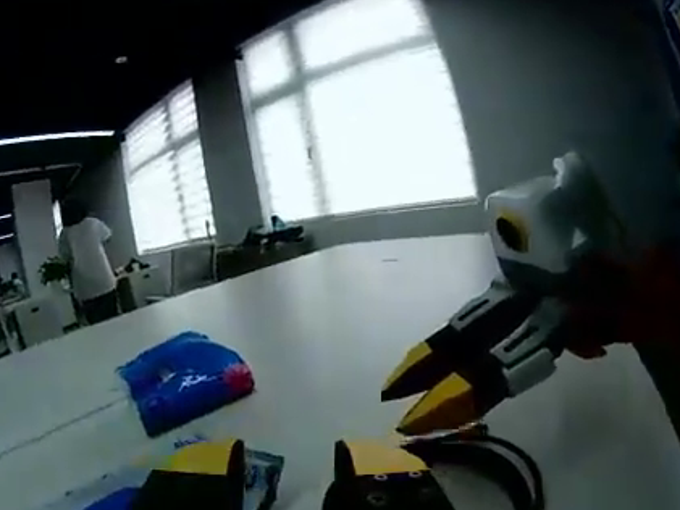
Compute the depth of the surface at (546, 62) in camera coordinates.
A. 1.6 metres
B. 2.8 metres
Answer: A
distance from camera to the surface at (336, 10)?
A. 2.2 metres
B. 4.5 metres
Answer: A
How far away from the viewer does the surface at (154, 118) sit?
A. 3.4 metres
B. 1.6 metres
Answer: A
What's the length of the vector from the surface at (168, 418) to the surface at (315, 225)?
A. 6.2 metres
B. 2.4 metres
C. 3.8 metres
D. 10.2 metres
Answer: B
